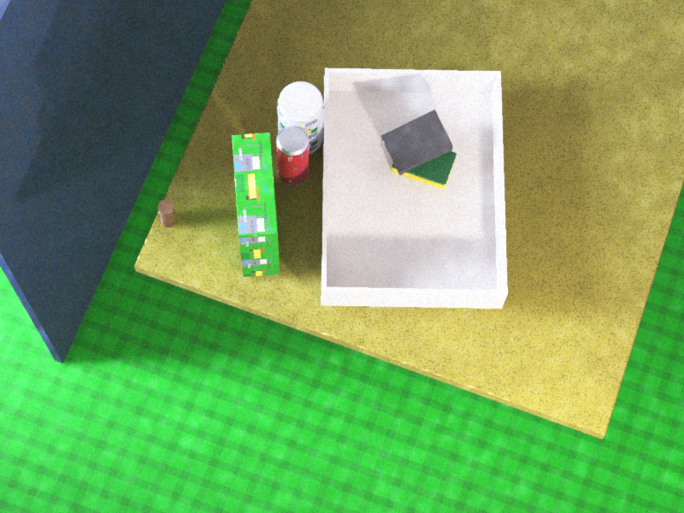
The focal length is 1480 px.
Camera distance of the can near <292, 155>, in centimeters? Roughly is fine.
241 cm
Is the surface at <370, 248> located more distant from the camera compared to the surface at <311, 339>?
nope
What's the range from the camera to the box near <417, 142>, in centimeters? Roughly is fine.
247 cm
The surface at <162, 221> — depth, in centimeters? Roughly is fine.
248 cm
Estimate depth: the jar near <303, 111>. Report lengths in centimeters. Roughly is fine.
242 cm
